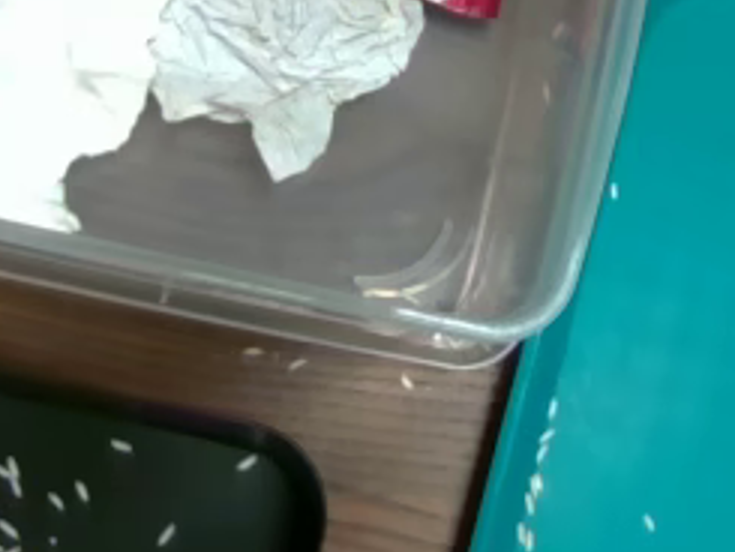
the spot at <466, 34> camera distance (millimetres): 335
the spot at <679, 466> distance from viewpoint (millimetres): 324
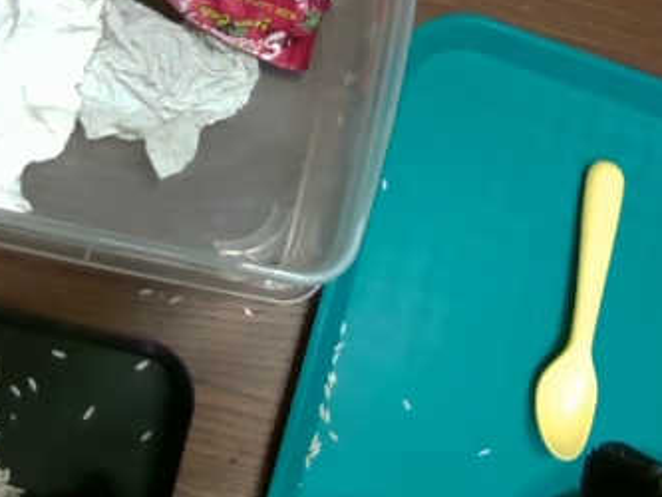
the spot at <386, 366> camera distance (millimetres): 334
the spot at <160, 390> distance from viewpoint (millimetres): 307
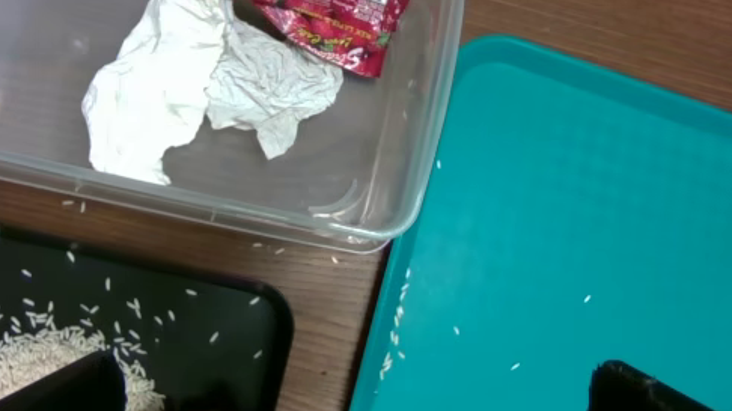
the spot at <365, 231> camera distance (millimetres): 230
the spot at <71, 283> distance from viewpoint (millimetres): 294
